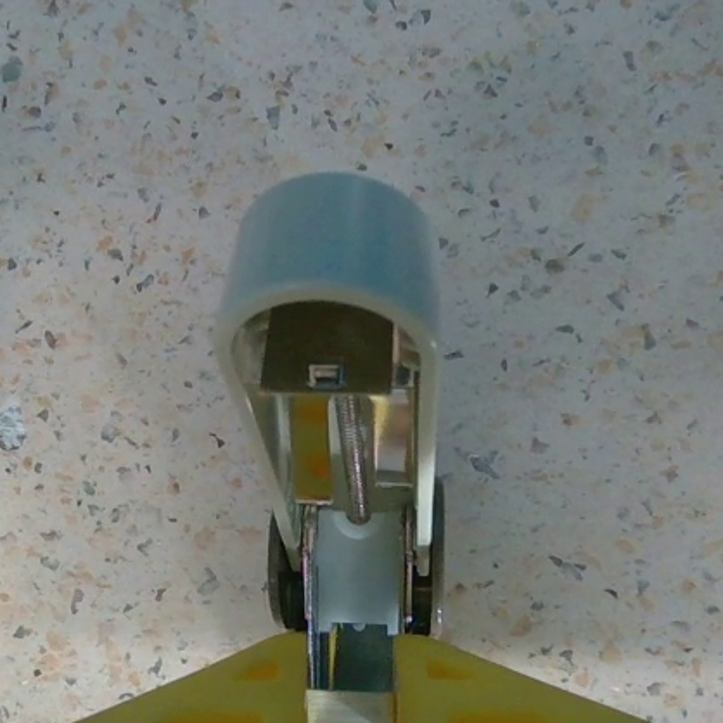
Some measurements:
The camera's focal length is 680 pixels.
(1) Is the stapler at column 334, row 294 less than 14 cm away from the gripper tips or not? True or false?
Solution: True.
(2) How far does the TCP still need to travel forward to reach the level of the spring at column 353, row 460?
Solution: 0.9 cm.
